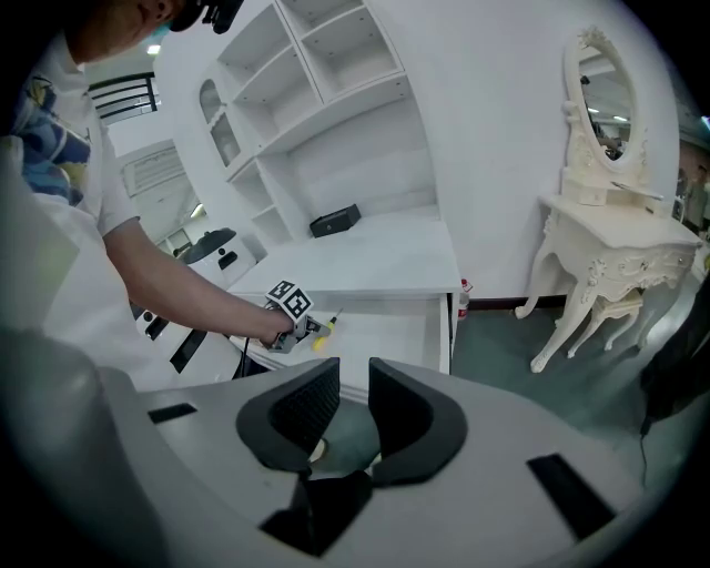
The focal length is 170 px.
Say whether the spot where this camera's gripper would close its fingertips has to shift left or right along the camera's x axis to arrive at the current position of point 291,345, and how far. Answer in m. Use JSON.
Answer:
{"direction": "left", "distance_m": 0.150}

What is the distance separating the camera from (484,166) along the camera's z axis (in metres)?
0.496

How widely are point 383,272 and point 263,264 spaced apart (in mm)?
723

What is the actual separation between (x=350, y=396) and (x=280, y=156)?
1052 millimetres

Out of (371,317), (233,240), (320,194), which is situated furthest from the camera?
(233,240)

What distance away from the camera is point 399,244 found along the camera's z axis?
0.507 metres

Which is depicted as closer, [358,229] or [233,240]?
[358,229]

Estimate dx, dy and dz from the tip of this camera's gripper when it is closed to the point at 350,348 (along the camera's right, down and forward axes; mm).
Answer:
(-12, 123, 317)

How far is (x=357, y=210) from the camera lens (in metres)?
0.845

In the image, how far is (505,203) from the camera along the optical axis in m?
0.560

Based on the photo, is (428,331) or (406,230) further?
(406,230)

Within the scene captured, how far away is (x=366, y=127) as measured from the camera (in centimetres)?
58.8

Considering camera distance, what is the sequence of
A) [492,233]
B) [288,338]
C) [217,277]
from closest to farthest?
[288,338], [492,233], [217,277]

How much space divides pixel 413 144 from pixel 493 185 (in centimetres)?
38.2

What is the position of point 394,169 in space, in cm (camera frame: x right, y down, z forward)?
(17.0, -51.9, 67.5)

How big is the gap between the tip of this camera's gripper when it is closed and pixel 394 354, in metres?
0.304

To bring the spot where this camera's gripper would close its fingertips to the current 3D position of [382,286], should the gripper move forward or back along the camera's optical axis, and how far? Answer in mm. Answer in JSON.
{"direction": "forward", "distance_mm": 271}

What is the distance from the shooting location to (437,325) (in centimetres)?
38.7

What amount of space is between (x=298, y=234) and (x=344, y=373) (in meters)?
0.723

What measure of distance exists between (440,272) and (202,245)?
1.378m

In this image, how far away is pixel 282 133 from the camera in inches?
19.85

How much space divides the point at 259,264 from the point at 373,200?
0.723 metres

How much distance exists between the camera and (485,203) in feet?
1.955

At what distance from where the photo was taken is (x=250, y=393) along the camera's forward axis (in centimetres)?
5.2

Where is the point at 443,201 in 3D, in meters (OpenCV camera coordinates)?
(0.296, -0.279, 0.510)

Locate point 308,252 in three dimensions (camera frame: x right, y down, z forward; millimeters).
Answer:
(-217, -134, 729)

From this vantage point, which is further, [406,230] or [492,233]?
[492,233]
